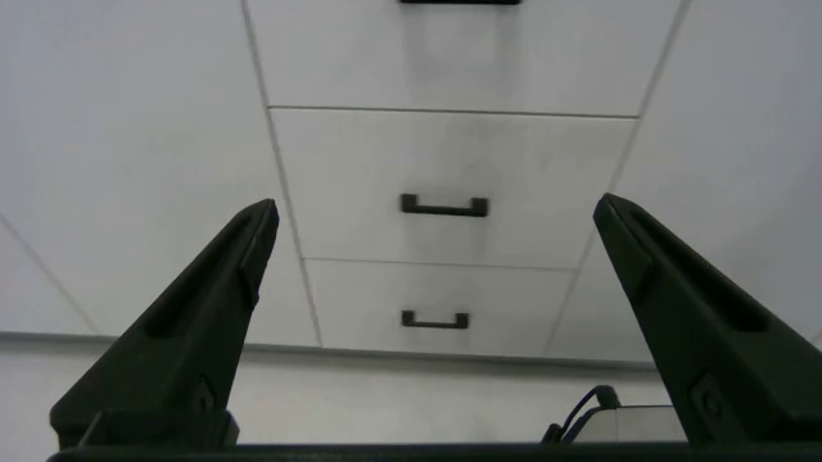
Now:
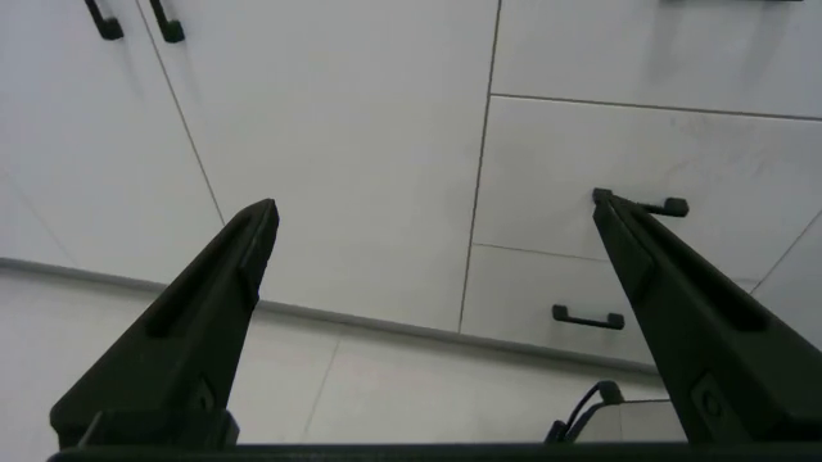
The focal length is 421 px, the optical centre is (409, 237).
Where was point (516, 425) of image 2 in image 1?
[385, 434]
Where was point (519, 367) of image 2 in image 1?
[393, 373]
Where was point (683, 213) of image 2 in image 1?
[485, 213]
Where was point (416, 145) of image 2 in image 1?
[213, 163]
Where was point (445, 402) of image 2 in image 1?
[314, 418]
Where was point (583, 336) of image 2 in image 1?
[439, 338]
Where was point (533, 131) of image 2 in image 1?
[322, 142]
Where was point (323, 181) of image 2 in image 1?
[132, 206]
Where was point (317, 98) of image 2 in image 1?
[95, 121]
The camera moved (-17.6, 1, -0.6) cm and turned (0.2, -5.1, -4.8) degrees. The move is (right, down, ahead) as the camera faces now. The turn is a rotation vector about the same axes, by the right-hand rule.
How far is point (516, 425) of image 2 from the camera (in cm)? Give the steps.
Same point in image 1: (385, 434)
Lens distortion: small
Without the rotation = (385, 434) rotated by (-0.2, 5.1, 4.8) degrees = (406, 434)
Disparity in x = 406 - 516 = -110 px
Pixels from centre = 406 - 409 = -3 px
Depth = (focal length * move right - pixels from centre * move ahead) / disparity = (421 * (-17.6) - (-3) * (-0.6)) / (-110) = (-7409.6 - 1.8) / (-110) = -7411.4 / (-110) = 67.4 cm
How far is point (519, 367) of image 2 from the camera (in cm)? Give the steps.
Same point in image 1: (393, 373)
Lens distortion: small
Without the rotation = (393, 373) rotated by (-0.2, 5.1, 4.8) degrees = (419, 374)
Disparity in x = 419 - 519 = -100 px
Pixels from centre = 419 - 409 = 10 px
Depth = (focal length * move right - pixels from centre * move ahead) / disparity = (421 * (-17.6) - 10 * (-0.6)) / (-100) = (-7409.6 - (-6)) / (-100) = -7403.6 / (-100) = 74.0 cm
